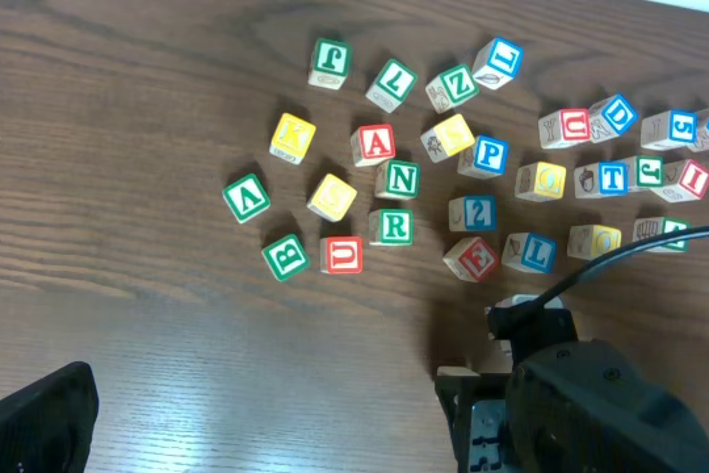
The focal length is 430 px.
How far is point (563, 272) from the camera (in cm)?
42.1
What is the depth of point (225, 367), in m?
0.37
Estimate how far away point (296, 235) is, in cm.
38.6
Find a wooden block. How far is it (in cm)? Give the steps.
Position in the image: (472, 262)
Opposite edges: (456, 244), (487, 275)
Apparent span = √((487 - 456)² + (275 - 244)²) = 44 px
True span ≈ 3.7 cm
Distance from the camera = focal length × true span / apparent span = 430 × 3.7 / 44 = 36.2 cm
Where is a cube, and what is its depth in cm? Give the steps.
Position in the image: (498, 61)
Opposite edges: (476, 55), (517, 73)
Apparent span = √((517 - 476)² + (73 - 55)²) = 45 px
True span ≈ 4.0 cm
Distance from the camera = focal length × true span / apparent span = 430 × 4.0 / 45 = 38.2 cm
